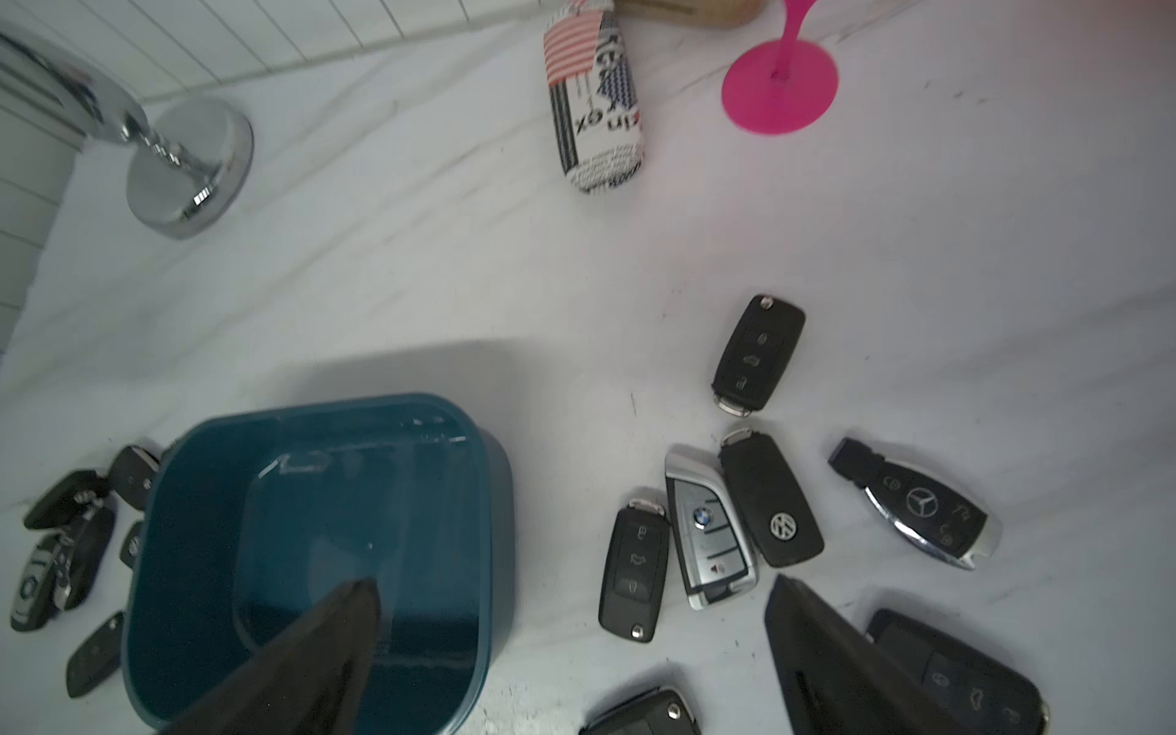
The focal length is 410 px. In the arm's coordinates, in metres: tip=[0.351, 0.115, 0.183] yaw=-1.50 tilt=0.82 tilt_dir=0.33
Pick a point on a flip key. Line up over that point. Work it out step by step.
Flip key: pixel (633, 566)
Spot straight below the gripper: (646, 550)
Offset right in the picture ≈ -0.008 m
Offset up in the picture ≈ -0.007 m
Picture right, in the arm's axes = (cos(yaw), sin(yaw)) = (cos(-1.50), sin(-1.50)) = (0.071, -0.997)
Picture up, in the arm's axes = (-sin(yaw), cos(yaw)) = (0.997, 0.071)
Move = offset right × picture right + offset up × picture up = -0.008 × (0.071, -0.997) + (-0.007) × (0.997, 0.071) = (-0.008, 0.007) m
New position = tip + move = (0.351, 0.115) + (-0.008, 0.007) = (0.343, 0.122) m
Length of the move = √((-0.008)² + 0.007²) = 0.011 m
Lined up before the move (within 0.02 m)? 0.011 < 0.02, so yes
